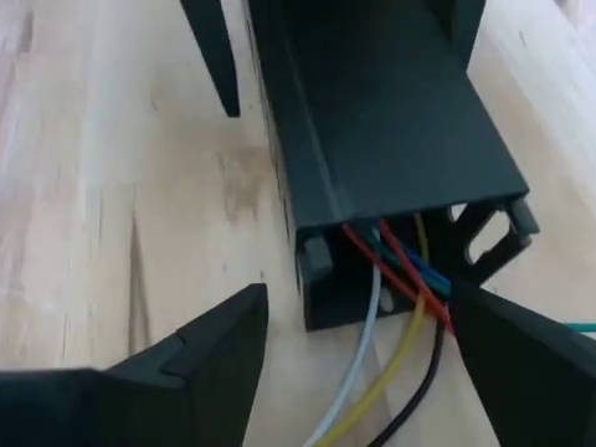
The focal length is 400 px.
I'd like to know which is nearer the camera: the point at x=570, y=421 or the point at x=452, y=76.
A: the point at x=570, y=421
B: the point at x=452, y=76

A: the point at x=570, y=421

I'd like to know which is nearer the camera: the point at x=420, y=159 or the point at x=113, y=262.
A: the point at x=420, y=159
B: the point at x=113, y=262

A: the point at x=420, y=159

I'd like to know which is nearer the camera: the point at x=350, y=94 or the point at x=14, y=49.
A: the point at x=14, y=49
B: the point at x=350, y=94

B: the point at x=350, y=94

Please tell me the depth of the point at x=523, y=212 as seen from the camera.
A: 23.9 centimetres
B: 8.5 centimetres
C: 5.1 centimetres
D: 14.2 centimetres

B: 8.5 centimetres

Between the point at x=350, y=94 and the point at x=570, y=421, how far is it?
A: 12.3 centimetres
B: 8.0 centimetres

B: 8.0 centimetres

